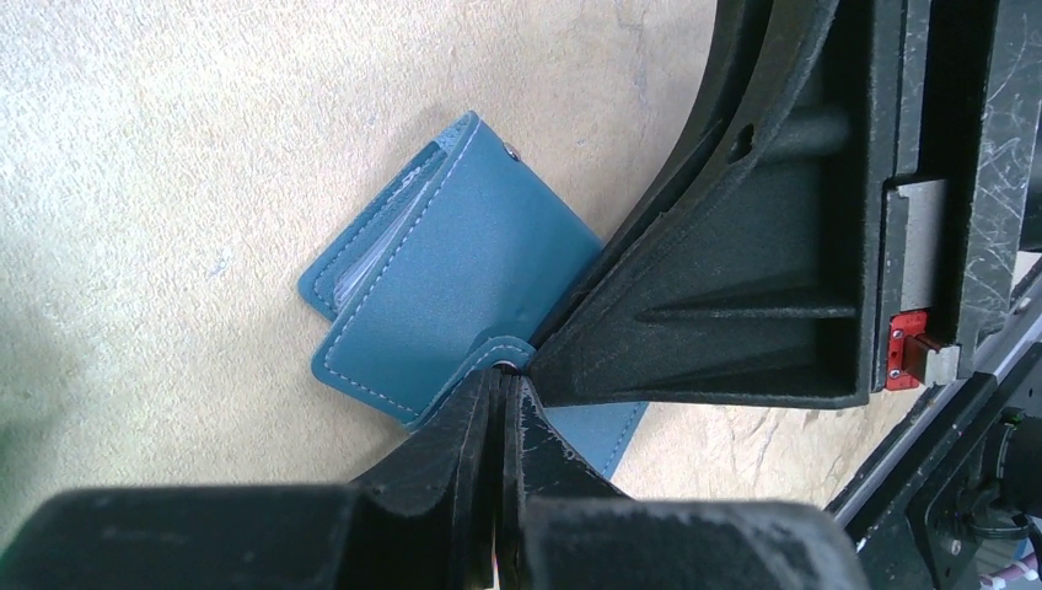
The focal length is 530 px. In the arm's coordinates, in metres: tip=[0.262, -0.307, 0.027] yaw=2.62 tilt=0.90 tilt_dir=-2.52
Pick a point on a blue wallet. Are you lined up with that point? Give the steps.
Blue wallet: pixel (442, 275)
Where the gripper would land, going straight down: (468, 371)
Gap right in the image ≈ -0.015 m
Gap up in the image ≈ 0.030 m
Image right, in the arm's axes = (cos(yaw), sin(yaw)) = (cos(2.62), sin(2.62)) = (-0.867, 0.498)
Image up, in the arm's axes = (-sin(yaw), cos(yaw)) = (-0.498, -0.867)
Move = gap right × image right + gap up × image up = -0.015 × (-0.867, 0.498) + 0.030 × (-0.498, -0.867) = (-0.002, -0.033) m
Goal = tip + move = (0.262, -0.307) + (-0.002, -0.033) = (0.260, -0.340) m
Length of the move = √((-0.002)² + (-0.033)²) = 0.033 m
Lined up (within 0.02 m)? 0.033 ≥ 0.02, so no
